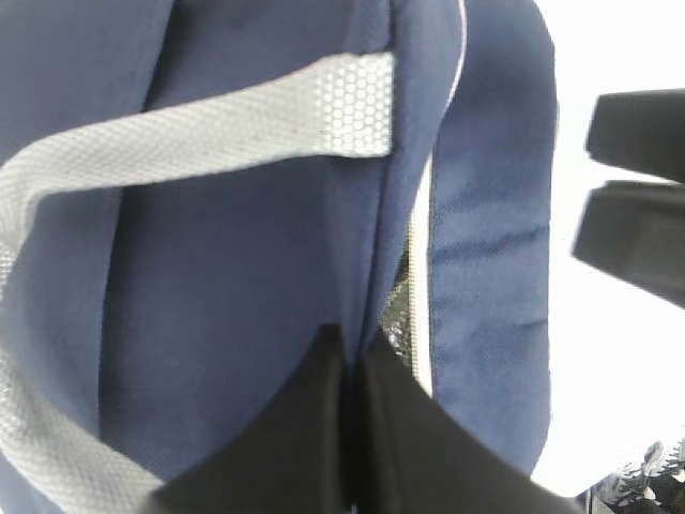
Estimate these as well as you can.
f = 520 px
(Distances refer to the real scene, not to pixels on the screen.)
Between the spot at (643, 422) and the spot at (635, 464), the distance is 29.9 in.
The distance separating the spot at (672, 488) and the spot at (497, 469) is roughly 59.5 in.
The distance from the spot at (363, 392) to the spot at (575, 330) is 17.8 in.
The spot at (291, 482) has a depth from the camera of 2.4 in.
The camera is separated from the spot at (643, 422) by 22.4 in.
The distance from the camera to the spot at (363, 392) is 3.7 in.
